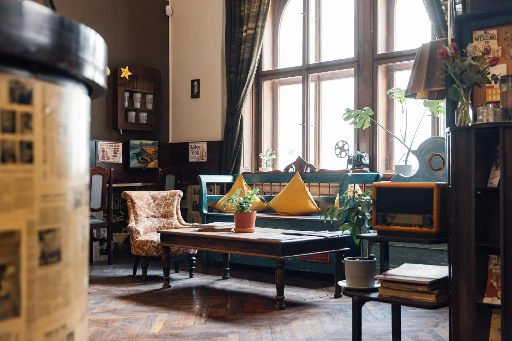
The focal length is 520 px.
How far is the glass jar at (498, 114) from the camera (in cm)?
251.2
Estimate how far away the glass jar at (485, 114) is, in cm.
252.0
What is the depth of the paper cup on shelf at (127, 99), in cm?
693.4
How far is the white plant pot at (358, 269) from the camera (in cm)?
283.0
